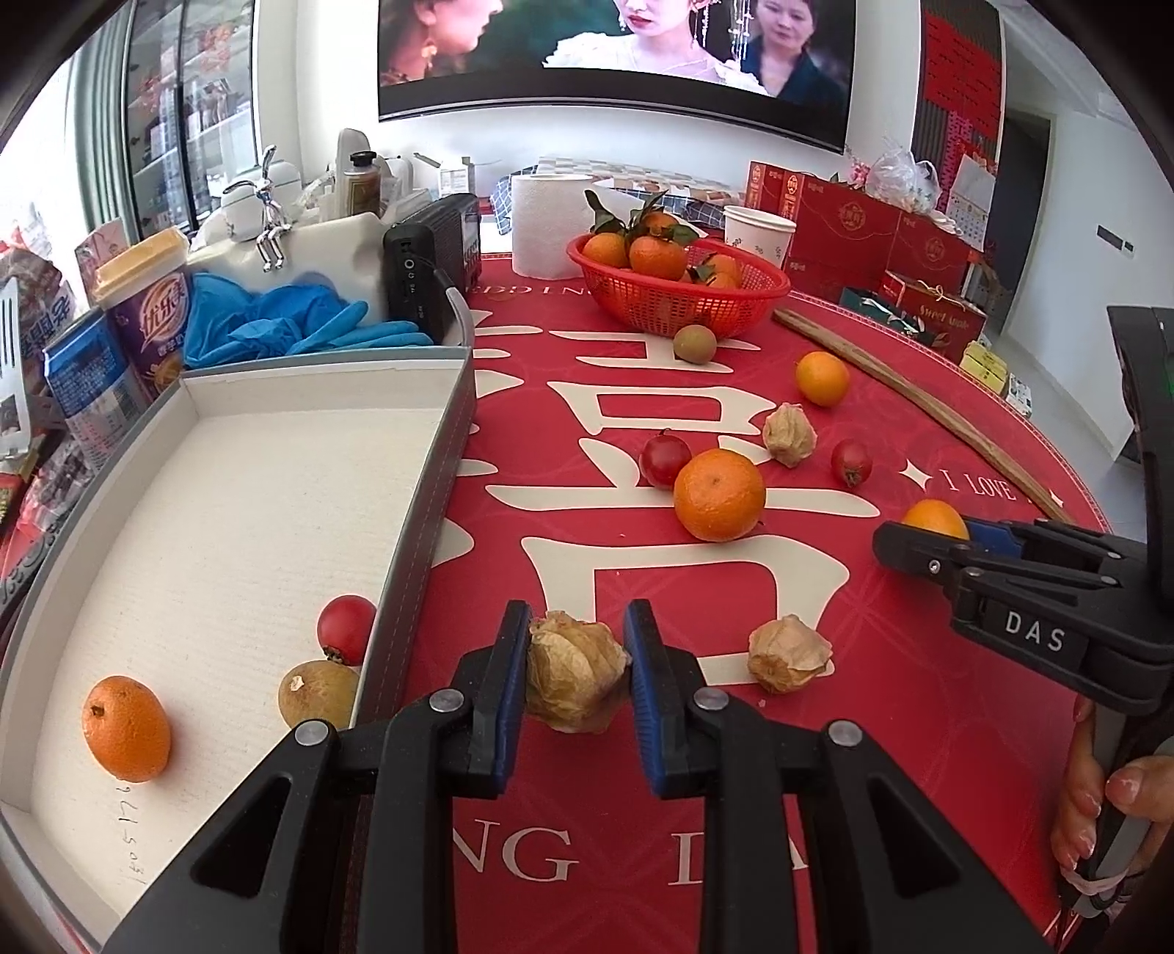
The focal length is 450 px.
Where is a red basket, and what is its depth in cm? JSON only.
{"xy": [658, 306], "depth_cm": 26.8}
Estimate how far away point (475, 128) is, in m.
1.29
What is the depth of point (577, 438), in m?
0.22
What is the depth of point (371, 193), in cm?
21.1
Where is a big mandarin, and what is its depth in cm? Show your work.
Pixel: (719, 492)
Endpoints: (720, 448), (720, 541)
Apparent size = 541 − 448 = 93 px
Real size ≈ 3.5 cm
Distance = focal length × real size ÷ apparent size = 450 × 3.5 ÷ 93 = 16.9 cm
